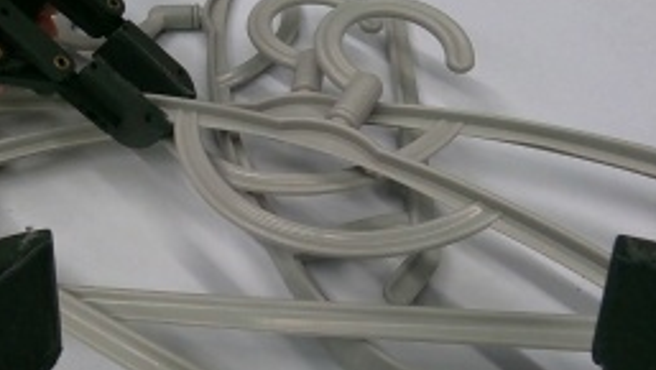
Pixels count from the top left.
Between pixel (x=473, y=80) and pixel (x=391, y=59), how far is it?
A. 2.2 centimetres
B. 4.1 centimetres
B
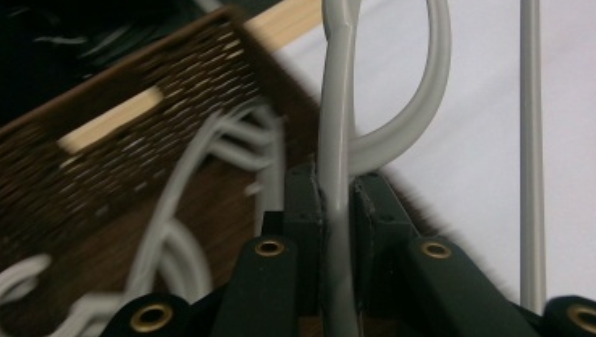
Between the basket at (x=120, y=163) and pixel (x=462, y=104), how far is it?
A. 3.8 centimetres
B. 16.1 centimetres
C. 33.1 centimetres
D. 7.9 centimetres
C
